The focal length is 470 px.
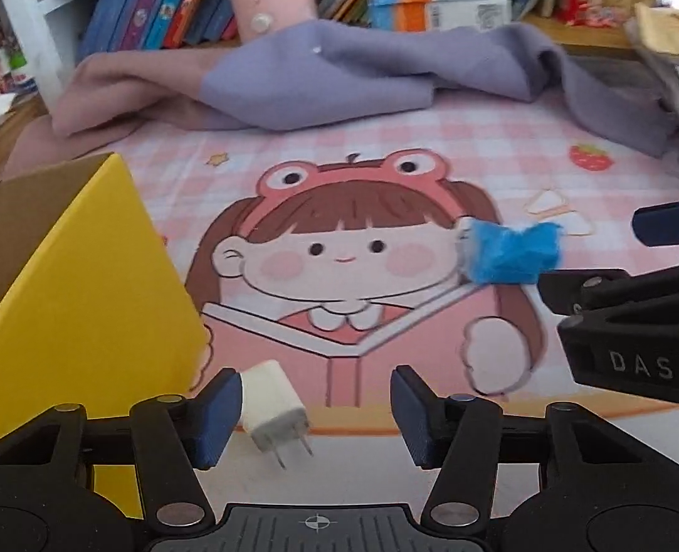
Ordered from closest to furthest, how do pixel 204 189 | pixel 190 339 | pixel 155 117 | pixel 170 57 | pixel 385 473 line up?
pixel 385 473 < pixel 190 339 < pixel 204 189 < pixel 170 57 < pixel 155 117

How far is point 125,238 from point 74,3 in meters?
0.542

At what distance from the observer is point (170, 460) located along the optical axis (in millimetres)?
74

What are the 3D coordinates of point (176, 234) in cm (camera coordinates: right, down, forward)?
(-11.6, -2.9, 31.8)

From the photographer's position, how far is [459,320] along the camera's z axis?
236 mm

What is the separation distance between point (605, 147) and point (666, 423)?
0.239 meters

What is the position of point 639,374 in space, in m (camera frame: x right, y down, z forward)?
(0.073, 0.024, 0.095)

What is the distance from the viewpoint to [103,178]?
155mm

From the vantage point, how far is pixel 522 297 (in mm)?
240

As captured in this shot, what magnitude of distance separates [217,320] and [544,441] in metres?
0.205

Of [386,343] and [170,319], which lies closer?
[170,319]

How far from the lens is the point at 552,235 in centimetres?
23.7

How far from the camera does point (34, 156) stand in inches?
15.94

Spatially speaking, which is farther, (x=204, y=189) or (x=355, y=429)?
(x=204, y=189)

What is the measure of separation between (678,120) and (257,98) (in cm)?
38.5

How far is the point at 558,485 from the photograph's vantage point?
0.064 meters

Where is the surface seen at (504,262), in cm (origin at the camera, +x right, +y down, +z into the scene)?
(8.9, -0.7, 24.1)

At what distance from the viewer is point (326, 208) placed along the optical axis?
0.314 m

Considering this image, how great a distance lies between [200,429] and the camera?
9.7 cm

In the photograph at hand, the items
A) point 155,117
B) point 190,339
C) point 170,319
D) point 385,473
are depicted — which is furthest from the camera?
point 155,117

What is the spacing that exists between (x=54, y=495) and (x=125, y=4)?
24.29 inches

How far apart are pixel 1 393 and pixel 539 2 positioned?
598mm

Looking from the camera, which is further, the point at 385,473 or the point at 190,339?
the point at 190,339
